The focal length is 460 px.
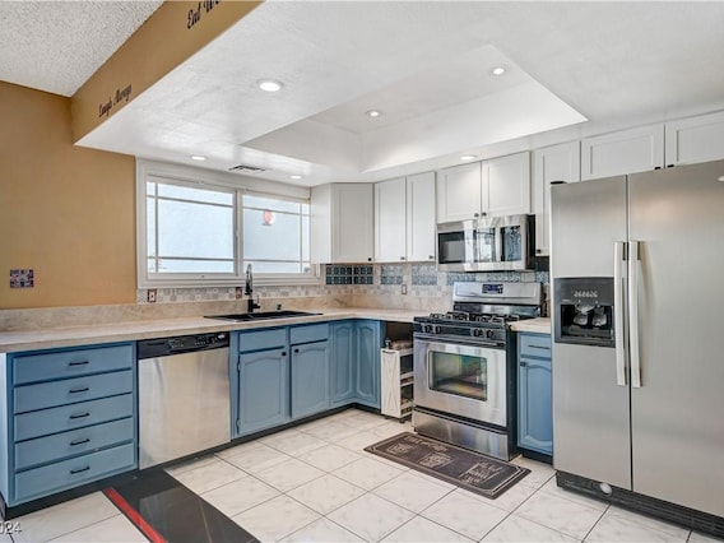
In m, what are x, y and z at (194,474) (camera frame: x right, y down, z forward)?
(-1.06, 1.28, 2.87)

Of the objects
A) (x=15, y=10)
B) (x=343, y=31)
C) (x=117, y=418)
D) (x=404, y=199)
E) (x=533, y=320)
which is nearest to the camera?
(x=343, y=31)

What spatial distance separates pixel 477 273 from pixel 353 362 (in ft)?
4.43

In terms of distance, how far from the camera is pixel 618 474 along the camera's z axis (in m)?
2.43

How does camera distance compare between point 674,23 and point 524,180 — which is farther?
point 524,180

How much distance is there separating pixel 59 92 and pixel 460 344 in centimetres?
325

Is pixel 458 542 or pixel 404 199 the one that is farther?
pixel 404 199

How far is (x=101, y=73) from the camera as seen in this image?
2.68 metres

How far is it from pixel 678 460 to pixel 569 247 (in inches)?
46.4

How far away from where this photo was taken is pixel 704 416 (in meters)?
2.17

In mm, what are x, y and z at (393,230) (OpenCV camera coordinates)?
(293, -390, 4312)

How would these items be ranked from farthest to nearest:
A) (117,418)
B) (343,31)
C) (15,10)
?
(117,418) > (15,10) > (343,31)

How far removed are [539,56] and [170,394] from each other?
2.81 metres

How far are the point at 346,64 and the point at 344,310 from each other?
9.19 ft

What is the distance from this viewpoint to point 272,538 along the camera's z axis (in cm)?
218

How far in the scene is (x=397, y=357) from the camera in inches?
150

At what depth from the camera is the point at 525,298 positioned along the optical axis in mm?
3615

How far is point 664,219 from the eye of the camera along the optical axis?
229 centimetres

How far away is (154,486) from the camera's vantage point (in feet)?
8.92

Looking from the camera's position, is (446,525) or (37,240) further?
(37,240)

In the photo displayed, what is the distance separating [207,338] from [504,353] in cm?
202

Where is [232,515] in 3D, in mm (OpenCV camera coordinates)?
(-678, 1279, 2385)

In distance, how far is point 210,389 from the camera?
3140mm
